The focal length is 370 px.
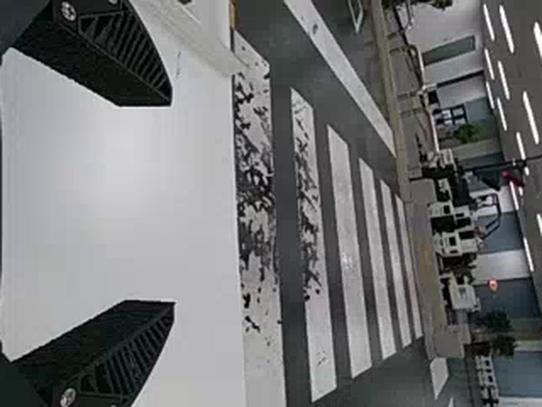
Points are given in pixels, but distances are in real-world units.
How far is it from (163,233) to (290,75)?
265.8 cm

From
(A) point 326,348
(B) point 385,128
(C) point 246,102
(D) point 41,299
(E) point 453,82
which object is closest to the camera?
(D) point 41,299

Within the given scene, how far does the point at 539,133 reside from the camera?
697.1 cm

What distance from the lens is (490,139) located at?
13.327 m

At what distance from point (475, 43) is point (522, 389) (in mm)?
11748

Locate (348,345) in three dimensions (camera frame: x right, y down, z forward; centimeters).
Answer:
(62.5, 114.2, 291.8)

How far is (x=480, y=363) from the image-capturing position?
1200.7cm

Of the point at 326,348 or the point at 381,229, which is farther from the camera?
the point at 381,229

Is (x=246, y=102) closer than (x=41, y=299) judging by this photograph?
No

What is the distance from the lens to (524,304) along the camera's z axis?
11678 mm

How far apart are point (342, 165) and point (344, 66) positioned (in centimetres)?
153.8

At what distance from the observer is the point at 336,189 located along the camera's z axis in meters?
3.363

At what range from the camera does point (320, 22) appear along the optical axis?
3945 millimetres

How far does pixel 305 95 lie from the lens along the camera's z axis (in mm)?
3143

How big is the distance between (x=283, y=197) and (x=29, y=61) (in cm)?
207.5

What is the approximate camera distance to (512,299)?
11.894 m

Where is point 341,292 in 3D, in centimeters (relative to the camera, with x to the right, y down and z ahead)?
(58.6, 73.7, 300.6)

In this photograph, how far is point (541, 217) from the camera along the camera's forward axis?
846.0 cm

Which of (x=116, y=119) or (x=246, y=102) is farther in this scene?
(x=246, y=102)

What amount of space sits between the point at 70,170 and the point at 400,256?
5372mm

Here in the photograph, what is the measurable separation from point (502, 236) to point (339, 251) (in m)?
12.314

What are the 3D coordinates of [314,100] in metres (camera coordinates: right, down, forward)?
(0.394, -0.924, 3.287)

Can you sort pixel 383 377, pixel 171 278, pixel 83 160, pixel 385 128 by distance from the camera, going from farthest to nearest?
pixel 385 128 > pixel 383 377 > pixel 171 278 > pixel 83 160
